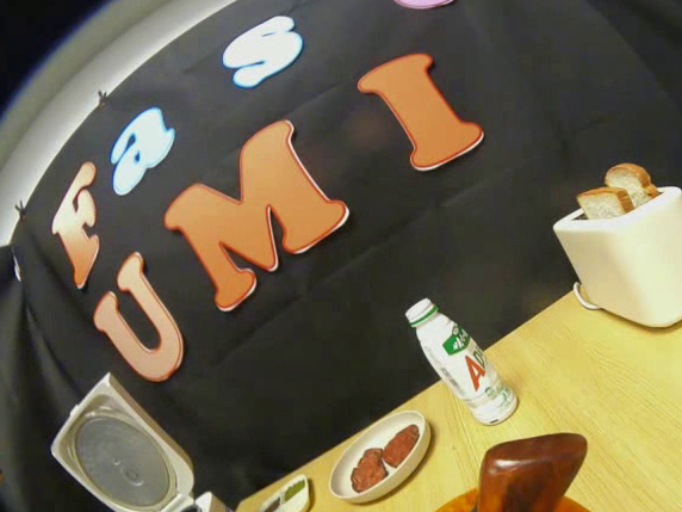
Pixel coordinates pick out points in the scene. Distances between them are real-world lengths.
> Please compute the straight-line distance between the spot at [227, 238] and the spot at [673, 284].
About 80.9 cm.
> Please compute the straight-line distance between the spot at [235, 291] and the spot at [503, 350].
About 57.9 cm.
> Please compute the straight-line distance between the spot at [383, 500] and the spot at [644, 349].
About 39.6 cm.
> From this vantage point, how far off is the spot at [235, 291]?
About 83.2 cm.
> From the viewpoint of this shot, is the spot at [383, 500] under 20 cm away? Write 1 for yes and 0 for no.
0
